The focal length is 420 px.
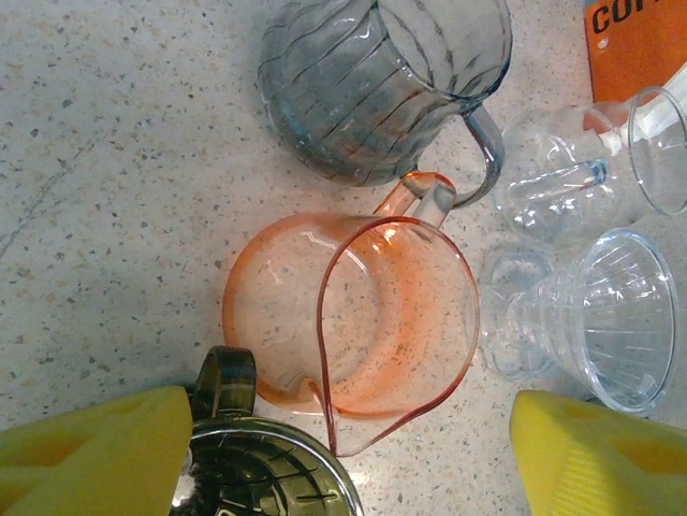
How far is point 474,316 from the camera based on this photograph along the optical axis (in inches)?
6.73

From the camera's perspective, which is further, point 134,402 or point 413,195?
point 413,195

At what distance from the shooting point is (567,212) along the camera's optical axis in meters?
0.276

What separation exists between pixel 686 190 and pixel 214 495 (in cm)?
32.0

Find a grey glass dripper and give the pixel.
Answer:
[375,74]

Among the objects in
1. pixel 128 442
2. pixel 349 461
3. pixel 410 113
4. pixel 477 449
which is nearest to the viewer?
pixel 128 442

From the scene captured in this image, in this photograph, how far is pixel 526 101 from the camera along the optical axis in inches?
13.23

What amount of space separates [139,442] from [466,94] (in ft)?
0.619

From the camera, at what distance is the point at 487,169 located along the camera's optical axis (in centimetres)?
19.8

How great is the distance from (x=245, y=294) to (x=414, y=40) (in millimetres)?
168

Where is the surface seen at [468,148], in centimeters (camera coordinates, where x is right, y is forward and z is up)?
(9.0, 30.1, 7.8)

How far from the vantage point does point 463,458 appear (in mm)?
275

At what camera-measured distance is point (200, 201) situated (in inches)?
8.17

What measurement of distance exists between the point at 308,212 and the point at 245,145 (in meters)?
0.048

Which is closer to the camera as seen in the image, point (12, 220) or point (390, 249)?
point (12, 220)

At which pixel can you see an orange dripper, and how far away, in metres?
[354,324], 0.244 metres

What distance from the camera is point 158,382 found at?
0.192 meters

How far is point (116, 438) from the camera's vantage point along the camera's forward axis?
6.7 cm

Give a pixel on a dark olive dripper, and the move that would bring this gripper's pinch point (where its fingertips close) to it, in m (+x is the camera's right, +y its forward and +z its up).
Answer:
[267,478], offset (-0.031, 0.069, -0.052)

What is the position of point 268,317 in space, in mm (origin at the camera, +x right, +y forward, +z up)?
(-39, 219, -31)
